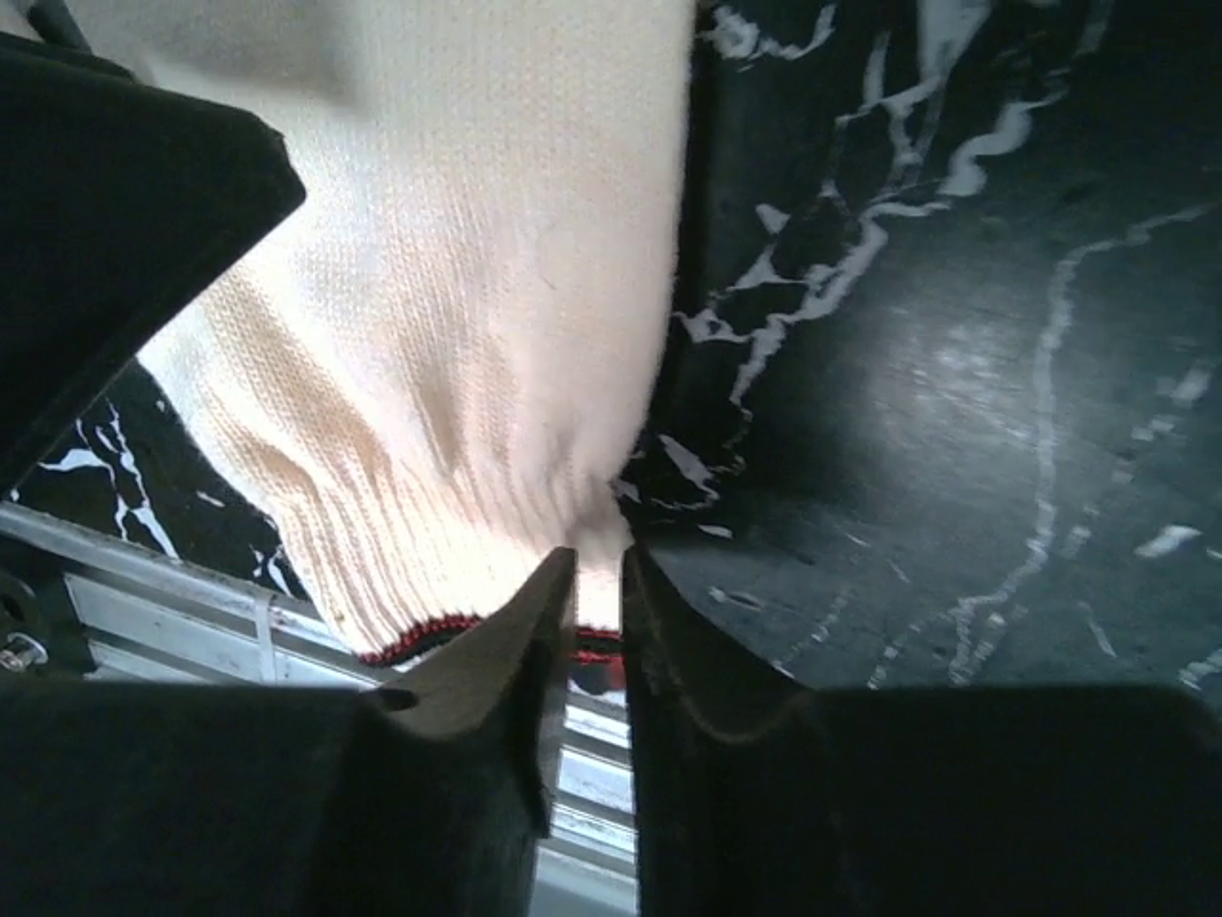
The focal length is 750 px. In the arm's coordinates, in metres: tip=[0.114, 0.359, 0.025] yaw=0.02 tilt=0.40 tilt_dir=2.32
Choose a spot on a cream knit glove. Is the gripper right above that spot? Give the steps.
Cream knit glove: at (417, 377)
Spot straight below the gripper: (604, 555)
Offset right in the image ≈ -0.034 m
Offset up in the image ≈ 0.037 m
Image right, in the arm's axes = (cos(yaw), sin(yaw)) = (cos(0.02), sin(0.02)) = (1.000, 0.020)
Image up, in the arm's axes = (-sin(yaw), cos(yaw)) = (-0.020, 1.000)
Move = offset right * image right + offset up * image up = -0.034 * (1.000, 0.020) + 0.037 * (-0.020, 1.000) = (-0.035, 0.036) m
New position = tip + move = (0.114, 0.359) + (-0.035, 0.036) = (0.079, 0.395) m
Length of the move = sqrt((-0.035)^2 + 0.036^2) = 0.050 m
Lined up (within 0.02 m)? 0.050 >= 0.02, so no
